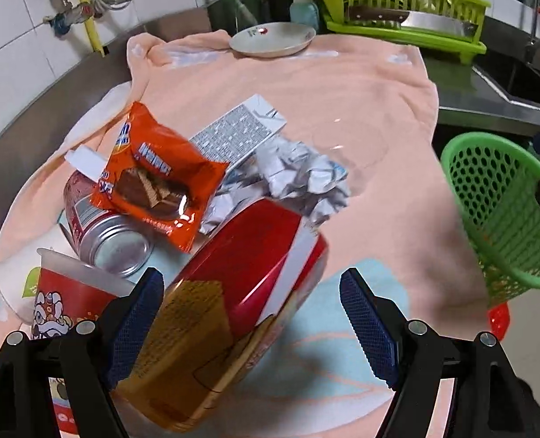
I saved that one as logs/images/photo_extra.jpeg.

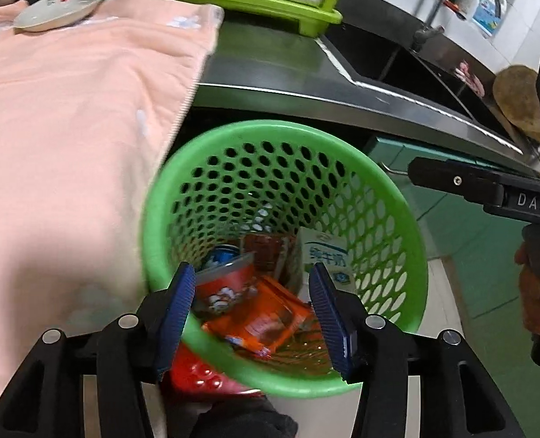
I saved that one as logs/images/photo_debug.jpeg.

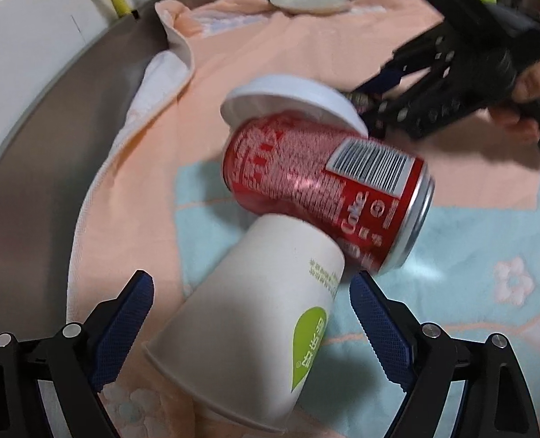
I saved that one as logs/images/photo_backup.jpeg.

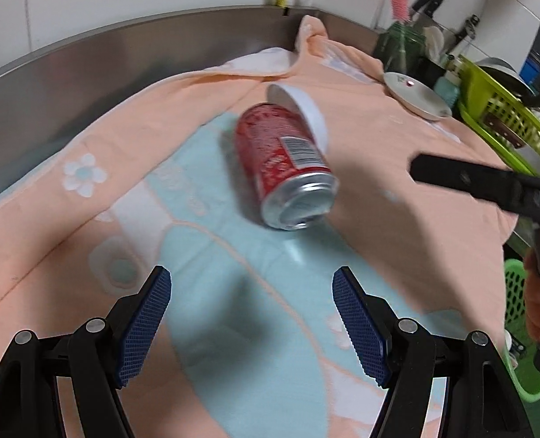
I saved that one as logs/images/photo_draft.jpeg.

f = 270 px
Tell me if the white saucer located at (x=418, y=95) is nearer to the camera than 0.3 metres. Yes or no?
No
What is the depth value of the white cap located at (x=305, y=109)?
Roughly 0.205 metres
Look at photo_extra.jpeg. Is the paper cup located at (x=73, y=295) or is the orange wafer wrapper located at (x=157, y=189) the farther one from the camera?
The orange wafer wrapper
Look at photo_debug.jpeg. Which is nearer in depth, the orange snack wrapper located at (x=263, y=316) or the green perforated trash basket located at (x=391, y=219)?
The orange snack wrapper
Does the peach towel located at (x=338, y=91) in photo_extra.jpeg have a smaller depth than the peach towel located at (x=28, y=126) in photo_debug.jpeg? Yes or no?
No
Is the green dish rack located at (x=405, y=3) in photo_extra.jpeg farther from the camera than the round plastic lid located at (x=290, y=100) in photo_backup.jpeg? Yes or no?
Yes
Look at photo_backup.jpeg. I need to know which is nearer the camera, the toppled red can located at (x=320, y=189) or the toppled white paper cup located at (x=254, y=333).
The toppled white paper cup
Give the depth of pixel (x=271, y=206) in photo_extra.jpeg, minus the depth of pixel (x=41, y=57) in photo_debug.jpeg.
-0.040 metres
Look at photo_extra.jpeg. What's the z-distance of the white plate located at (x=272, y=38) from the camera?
Roughly 0.510 metres
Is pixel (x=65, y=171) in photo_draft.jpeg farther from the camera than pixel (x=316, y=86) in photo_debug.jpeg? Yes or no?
No
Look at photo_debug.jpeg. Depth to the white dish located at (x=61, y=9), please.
Roughly 0.265 metres
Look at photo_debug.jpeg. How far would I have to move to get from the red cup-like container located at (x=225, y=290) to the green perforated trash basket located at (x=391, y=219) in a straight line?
Roughly 0.200 metres
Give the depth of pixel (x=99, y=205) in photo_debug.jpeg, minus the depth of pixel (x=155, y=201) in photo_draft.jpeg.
-0.066 metres
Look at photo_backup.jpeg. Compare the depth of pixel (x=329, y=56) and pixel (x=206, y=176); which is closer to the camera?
Pixel (x=206, y=176)
